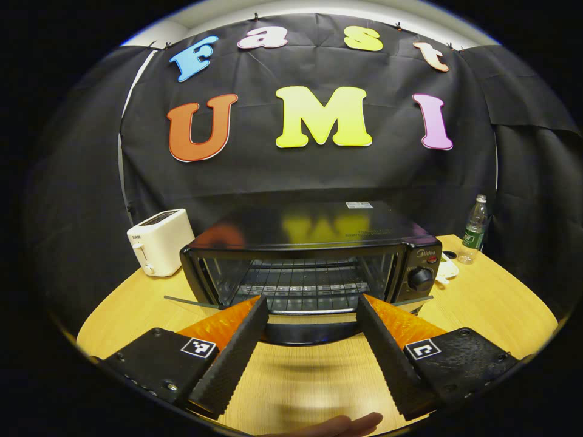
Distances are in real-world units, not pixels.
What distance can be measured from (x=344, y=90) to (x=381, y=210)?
1.787ft

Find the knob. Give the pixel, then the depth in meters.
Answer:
[420, 279], 0.176 meters

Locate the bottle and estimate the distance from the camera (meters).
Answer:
[475, 221], 0.304 meters

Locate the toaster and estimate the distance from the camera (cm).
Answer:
(160, 242), 40.2 cm

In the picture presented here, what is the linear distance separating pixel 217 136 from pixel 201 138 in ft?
0.219

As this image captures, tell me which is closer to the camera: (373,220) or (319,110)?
(373,220)

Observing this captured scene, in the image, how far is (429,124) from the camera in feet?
1.651

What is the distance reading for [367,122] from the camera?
0.539 m

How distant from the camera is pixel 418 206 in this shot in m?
0.595

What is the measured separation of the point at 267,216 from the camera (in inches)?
12.38

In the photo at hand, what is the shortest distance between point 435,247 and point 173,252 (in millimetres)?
563

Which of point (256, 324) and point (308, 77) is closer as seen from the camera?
point (256, 324)

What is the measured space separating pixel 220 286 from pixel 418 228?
11.51 inches

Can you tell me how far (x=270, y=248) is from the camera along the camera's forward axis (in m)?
0.197

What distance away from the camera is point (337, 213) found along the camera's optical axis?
302 mm

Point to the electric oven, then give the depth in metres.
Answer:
(307, 233), 0.227 metres

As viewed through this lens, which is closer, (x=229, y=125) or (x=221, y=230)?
(x=221, y=230)

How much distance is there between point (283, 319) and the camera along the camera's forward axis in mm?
143

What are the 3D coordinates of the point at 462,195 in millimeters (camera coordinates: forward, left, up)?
(551, -679, 115)

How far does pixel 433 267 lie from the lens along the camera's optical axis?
17.7 cm

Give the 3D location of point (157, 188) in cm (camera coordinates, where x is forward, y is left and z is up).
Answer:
(63.6, 54.3, 13.7)
